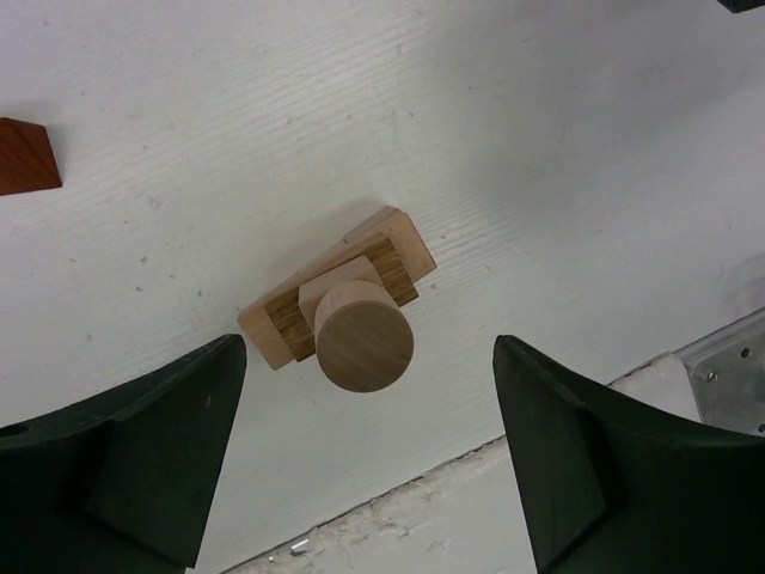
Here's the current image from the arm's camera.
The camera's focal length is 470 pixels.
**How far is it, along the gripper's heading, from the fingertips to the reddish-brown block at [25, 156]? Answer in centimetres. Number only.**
10.2

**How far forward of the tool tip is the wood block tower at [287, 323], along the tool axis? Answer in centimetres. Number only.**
3.9

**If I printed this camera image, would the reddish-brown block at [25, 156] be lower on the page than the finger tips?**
no

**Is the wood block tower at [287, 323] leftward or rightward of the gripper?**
left

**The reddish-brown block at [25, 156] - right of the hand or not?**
no

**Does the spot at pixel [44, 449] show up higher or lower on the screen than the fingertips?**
lower

